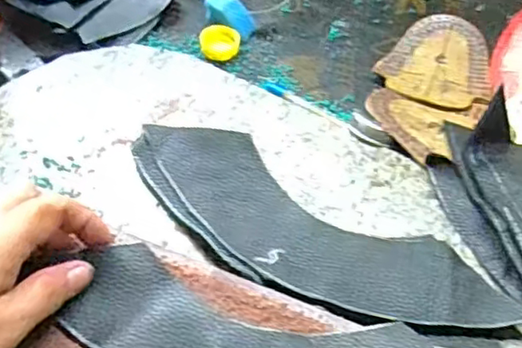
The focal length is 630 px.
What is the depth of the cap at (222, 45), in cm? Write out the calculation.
Endpoints: (199, 43), (240, 43)
Physical size: about 3.4 cm
Size in pixels = 240 - 199 = 41 px
Depth = focal length * physical size / size in pixels = 630 * 3.4 / 41 = 52.2 cm
